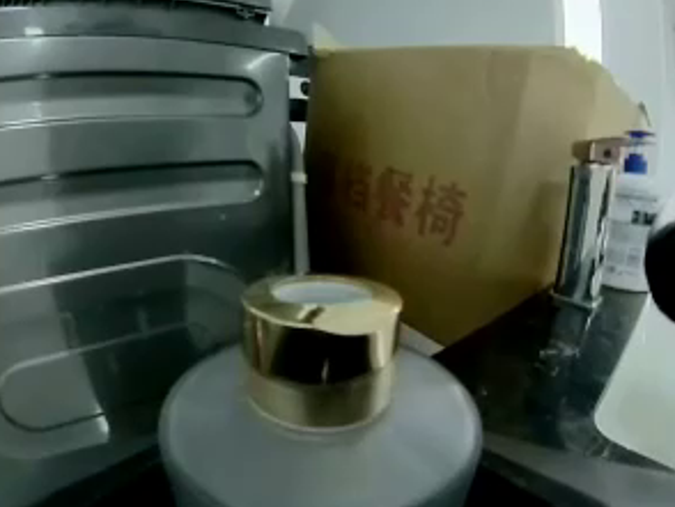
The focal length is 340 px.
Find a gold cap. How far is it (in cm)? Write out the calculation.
Pixel: (315, 333)
Edge pixels: (244, 352), (393, 352)
Apparent size = 393 - 244 = 149 px
Actual size ≈ 3.6 cm
Depth = focal length × actual size / apparent size = 340 × 3.6 / 149 = 8.2 cm
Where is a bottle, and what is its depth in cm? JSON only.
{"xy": [322, 453], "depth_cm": 7.4}
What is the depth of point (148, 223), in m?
0.332
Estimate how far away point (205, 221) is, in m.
0.368
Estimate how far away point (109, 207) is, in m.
0.305
